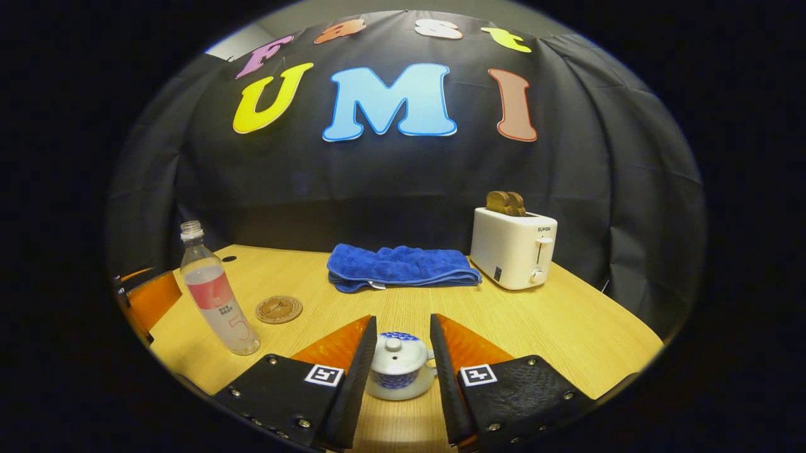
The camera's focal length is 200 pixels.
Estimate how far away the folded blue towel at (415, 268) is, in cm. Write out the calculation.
Real size ≈ 31.8 cm
Edge pixels: (327, 268), (473, 268)
Size in the image = 473 − 327 = 146 px
Distance = focal length × real size ÷ size in the image = 200 × 31.8 ÷ 146 = 43.6 cm
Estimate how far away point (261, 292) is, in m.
0.33
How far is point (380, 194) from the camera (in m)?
0.55
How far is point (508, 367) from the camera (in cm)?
6.1
